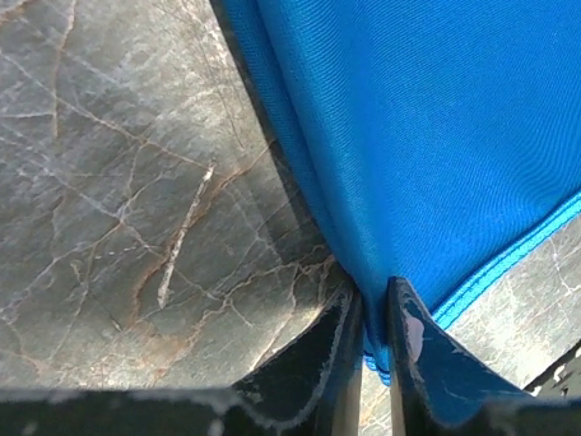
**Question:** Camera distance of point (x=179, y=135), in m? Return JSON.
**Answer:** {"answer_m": 0.110}

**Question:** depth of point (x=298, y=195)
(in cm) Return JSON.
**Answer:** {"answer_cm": 12.9}

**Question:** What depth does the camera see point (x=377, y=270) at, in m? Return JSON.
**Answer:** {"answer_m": 0.140}

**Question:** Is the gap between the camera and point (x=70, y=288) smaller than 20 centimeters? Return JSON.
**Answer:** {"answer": true}

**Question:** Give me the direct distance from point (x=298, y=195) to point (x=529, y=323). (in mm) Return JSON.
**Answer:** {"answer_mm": 131}

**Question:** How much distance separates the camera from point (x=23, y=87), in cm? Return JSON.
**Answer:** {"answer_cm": 9.5}

